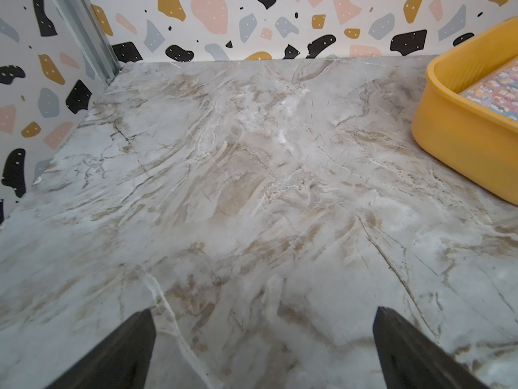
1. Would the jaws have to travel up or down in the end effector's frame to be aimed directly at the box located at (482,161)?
up
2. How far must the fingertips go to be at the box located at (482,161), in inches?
about 8.5 inches
